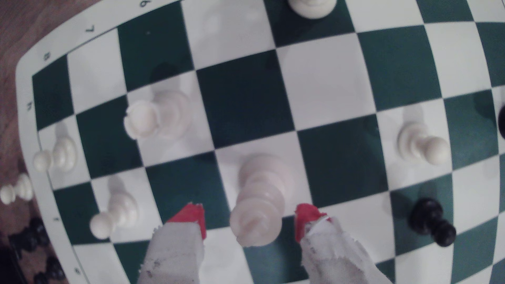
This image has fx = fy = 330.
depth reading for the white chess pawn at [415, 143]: 13.0cm
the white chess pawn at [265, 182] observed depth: 11.6cm
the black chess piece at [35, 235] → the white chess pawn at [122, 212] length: 8.7cm
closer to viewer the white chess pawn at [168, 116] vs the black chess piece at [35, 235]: the white chess pawn
